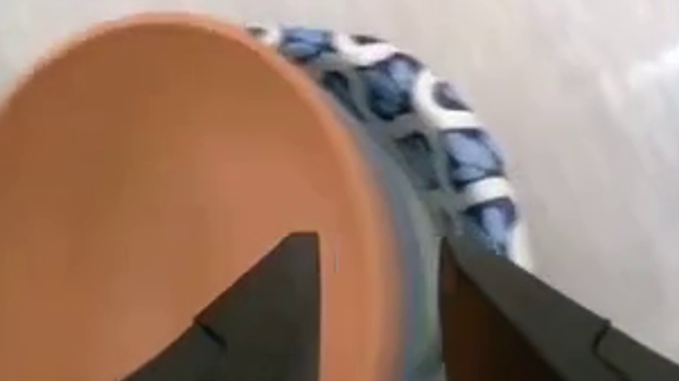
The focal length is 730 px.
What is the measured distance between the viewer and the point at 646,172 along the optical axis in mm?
284

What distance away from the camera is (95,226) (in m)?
0.24

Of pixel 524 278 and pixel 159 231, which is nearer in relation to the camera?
pixel 524 278

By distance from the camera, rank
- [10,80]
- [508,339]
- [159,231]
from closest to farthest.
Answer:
[508,339] < [159,231] < [10,80]

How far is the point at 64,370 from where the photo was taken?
0.762ft

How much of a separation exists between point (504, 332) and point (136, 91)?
0.583ft

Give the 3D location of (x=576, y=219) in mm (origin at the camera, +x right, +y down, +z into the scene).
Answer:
(90, 11, 289)

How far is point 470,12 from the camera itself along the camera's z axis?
0.32m

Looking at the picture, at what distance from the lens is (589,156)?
29.2 centimetres

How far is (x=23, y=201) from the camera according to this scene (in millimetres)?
232

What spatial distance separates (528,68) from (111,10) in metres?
0.23

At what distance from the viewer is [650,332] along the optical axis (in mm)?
271

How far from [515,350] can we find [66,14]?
38.9cm

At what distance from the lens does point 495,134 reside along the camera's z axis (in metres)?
0.31

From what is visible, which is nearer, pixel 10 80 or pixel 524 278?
pixel 524 278

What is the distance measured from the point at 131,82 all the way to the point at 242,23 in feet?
0.47

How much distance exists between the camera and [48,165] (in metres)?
0.23

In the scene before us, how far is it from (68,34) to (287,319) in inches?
14.49

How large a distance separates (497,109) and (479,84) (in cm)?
1.4

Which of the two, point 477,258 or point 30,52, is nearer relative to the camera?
point 477,258

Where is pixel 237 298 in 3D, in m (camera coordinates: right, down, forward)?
(-0.011, 0.012, 0.082)

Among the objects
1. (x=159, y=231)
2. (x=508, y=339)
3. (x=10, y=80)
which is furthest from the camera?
(x=10, y=80)

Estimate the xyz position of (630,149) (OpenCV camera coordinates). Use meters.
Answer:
(0.111, -0.016, 0.288)
